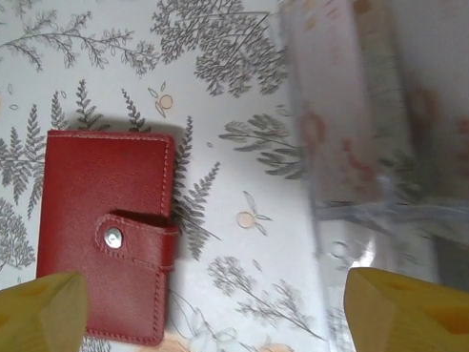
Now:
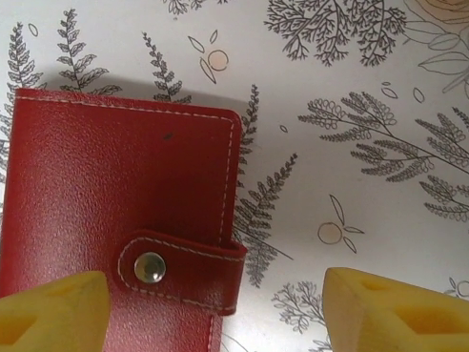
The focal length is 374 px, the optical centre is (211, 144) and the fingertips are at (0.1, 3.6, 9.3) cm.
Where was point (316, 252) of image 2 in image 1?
[236, 234]
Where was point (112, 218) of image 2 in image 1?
[95, 208]
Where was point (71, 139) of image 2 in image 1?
[75, 160]
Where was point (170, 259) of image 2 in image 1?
[124, 232]
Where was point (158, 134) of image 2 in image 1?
[119, 152]
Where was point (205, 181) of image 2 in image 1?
[148, 181]
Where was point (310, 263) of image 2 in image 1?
[233, 242]
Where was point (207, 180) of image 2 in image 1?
[149, 181]
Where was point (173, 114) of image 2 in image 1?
[130, 140]
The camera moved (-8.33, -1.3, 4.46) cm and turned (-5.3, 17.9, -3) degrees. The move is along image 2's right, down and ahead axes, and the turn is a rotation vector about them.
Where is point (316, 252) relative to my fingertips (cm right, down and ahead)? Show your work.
In image 1: (236, 234)
Lens distortion: small
With the camera's turn undone = (236, 234) rotated by (5.3, -17.9, 3) degrees = (114, 198)
Disparity in x = 114 − 316 = -202 px
Pixels from centre = 114 − 211 = -97 px
Depth = (focal length × move right − pixels from centre × move ahead) / disparity = (374 × (-8.33) − (-97) × 4.46) / (-202) = (-3115.42 − (-432.62)) / (-202) = -2682.8 / (-202) = 13.3 cm
Right of the camera = (x − centre x) × depth / focal length = (316 − 211) × 13.3 / 374 = 3.7 cm
Down from the camera = (y − centre y) × depth / focal length = (252 − 144) × 13.3 / 374 = 3.8 cm
From the fingertips = (right, down, depth) − fingertips = (3.7, 3.8, 13.3) − (0.1, 3.6, 9.3) = (3.6, 0.2, 4.0) cm
Between the fingers? no
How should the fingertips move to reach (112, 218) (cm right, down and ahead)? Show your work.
In image 1: (95, 208)
Lens distortion: small
With the camera's turn undone = (95, 208) rotated by (5.3, -17.9, 3) degrees = (-53, 170)
Disparity in x = -53 − 112 = -165 px
Pixels from centre = -53 − 211 = -264 px
Depth = (focal length × move right − pixels from centre × move ahead) / disparity = (374 × (-8.33) − (-264) × 4.46) / (-165) = (-3115.42 − (-1177.44)) / (-165) = -1937.98 / (-165) = 11.7 cm
Right of the camera = (x − centre x) × depth / focal length = (112 − 211) × 11.7 / 374 = -3.1 cm
Down from the camera = (y − centre y) × depth / focal length = (218 − 144) × 11.7 / 374 = 2.3 cm
From the fingertips = (right, down, depth) − fingertips = (-3.1, 2.3, 11.7) − (0.1, 3.6, 9.3) = (-3.2, -1.3, 2.4) cm
Between the fingers? no
